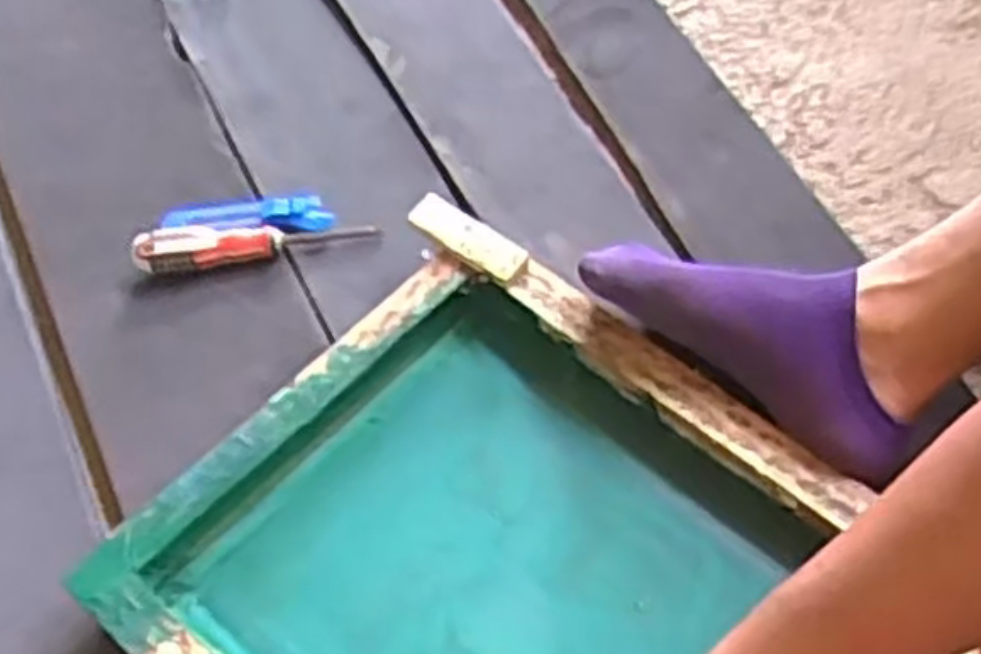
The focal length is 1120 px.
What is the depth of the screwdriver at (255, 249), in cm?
84.0
